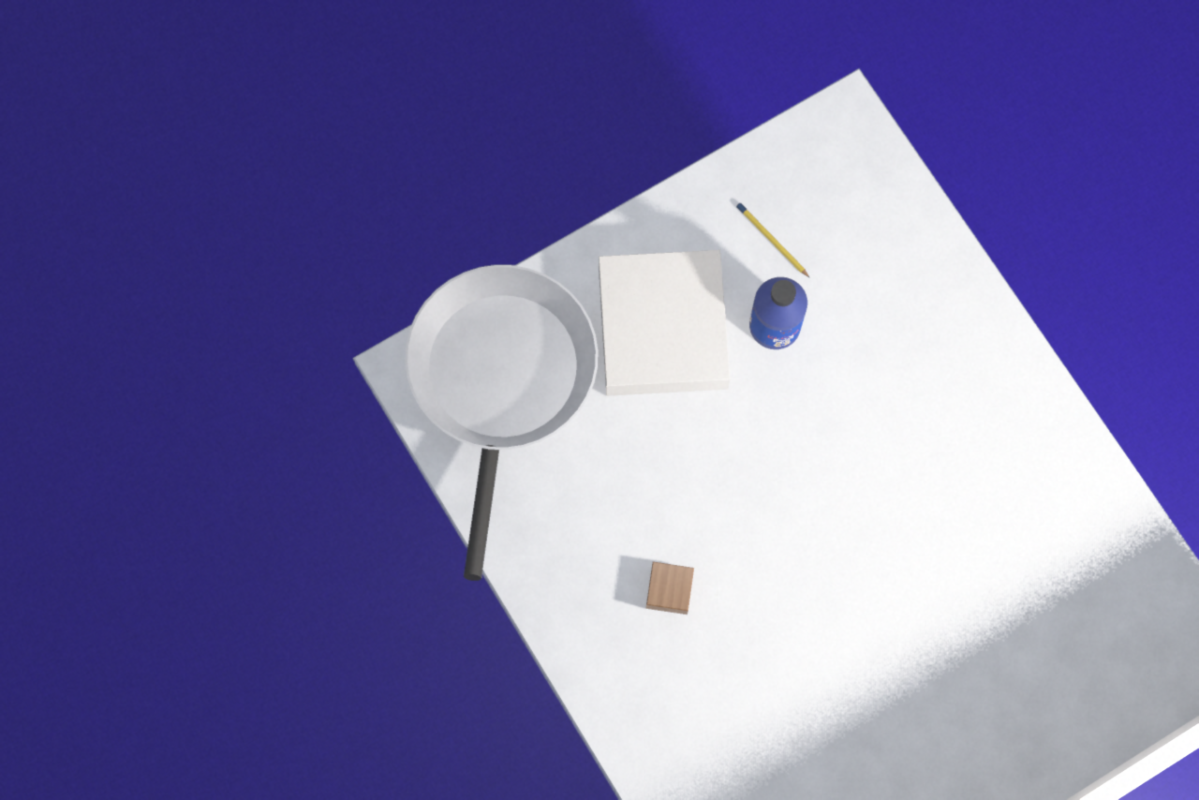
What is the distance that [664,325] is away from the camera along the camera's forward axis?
2.86 meters

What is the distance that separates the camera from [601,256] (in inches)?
113.43

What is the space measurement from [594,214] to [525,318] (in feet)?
2.78

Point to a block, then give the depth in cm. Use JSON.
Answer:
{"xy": [670, 587], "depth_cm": 278.7}

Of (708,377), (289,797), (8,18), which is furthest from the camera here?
(8,18)

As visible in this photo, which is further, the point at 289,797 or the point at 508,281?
the point at 289,797

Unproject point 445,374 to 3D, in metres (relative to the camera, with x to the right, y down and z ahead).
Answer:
(-0.194, -0.032, 2.883)

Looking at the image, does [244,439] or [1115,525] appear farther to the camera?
[244,439]

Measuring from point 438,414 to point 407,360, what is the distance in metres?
0.08

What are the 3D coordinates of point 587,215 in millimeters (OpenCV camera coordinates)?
(-19, -299, 3721)

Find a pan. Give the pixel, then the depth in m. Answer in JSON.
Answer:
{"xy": [499, 369], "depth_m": 2.885}

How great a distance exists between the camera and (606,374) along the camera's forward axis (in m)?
2.84

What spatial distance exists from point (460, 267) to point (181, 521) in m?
0.60

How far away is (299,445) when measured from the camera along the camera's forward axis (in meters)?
3.62

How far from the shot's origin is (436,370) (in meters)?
2.88

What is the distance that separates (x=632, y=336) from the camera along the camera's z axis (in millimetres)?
2852

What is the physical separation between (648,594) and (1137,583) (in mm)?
604

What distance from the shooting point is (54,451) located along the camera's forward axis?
3612mm

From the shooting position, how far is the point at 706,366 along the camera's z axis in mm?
2842
